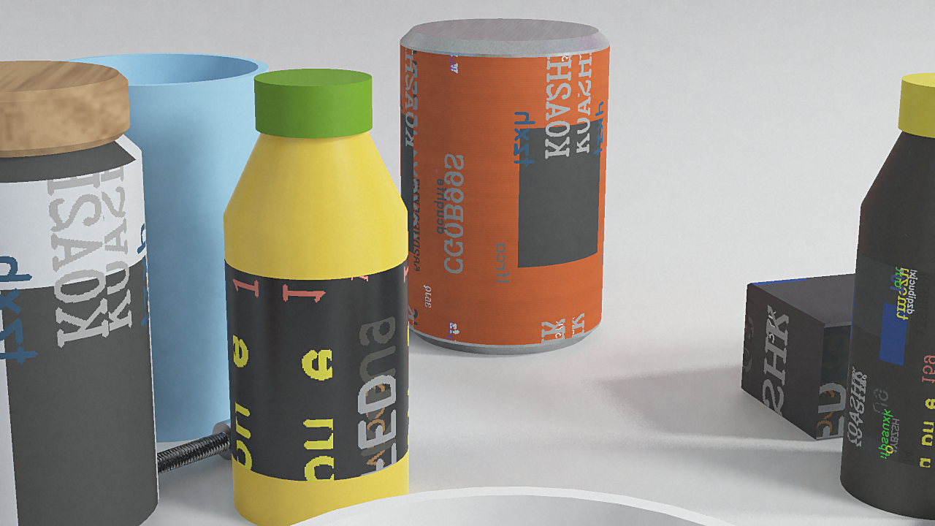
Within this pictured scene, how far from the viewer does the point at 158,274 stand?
1.454ft

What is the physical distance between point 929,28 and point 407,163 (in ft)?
3.52

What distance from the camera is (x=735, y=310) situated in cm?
59.6

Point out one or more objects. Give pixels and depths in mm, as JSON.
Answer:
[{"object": "bottle", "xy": [316, 305], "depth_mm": 385}]

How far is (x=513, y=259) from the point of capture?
529 mm

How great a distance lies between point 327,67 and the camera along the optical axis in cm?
121.4

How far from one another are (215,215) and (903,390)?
0.20 meters

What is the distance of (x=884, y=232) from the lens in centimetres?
40.3

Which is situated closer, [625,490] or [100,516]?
[100,516]

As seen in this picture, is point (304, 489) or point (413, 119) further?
point (413, 119)

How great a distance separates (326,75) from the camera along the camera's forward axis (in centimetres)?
39.7

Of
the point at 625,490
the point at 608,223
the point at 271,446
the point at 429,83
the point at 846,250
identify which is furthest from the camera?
the point at 608,223

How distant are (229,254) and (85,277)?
0.140 ft

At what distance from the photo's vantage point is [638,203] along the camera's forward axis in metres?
0.77

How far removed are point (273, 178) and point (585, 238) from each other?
0.590 feet

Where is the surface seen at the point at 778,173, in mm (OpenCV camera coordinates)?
(169, -49, 840)

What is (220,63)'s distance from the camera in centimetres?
48.2

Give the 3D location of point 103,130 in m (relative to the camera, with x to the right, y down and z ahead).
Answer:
(-0.086, -0.031, 0.365)
